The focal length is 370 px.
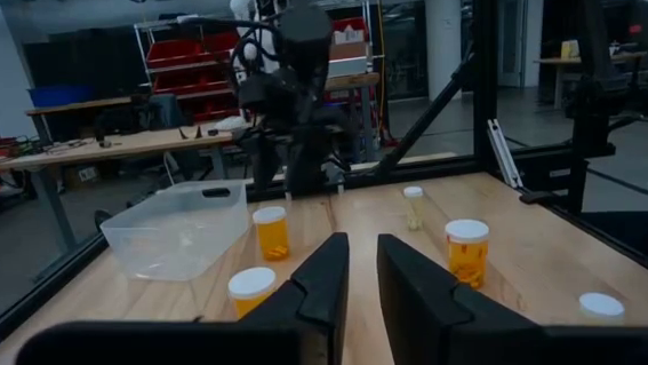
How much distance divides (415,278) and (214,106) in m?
4.962

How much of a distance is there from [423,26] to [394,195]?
15.978 feet

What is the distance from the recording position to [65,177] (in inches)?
177.38

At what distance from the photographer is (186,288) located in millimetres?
478

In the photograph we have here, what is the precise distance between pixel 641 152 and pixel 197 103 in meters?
4.826

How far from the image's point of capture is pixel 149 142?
2.316m

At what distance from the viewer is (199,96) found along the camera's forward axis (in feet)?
15.329

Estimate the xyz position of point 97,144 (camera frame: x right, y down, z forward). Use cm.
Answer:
(-156.3, -26.0, 259.2)

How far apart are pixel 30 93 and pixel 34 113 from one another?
0.230 metres

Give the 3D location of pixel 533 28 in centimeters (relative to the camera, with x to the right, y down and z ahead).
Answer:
(292.1, -215.4, 507.6)

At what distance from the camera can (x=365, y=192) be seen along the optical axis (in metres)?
0.735

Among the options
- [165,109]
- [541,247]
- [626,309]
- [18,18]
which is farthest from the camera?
[18,18]

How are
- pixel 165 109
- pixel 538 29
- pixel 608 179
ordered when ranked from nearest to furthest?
1. pixel 608 179
2. pixel 165 109
3. pixel 538 29

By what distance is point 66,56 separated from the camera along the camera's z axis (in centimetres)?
455.3

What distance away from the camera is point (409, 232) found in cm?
54.7

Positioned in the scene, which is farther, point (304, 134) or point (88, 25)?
point (88, 25)

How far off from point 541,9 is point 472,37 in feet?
18.067

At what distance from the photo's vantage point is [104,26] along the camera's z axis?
4.544 meters

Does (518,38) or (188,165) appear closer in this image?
(188,165)

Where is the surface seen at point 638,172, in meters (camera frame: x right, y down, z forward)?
(2.571, -0.084, 2.917)

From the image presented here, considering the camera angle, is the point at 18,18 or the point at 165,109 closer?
the point at 165,109

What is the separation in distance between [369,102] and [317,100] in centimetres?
221.2

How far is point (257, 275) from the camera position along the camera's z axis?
14.17 inches
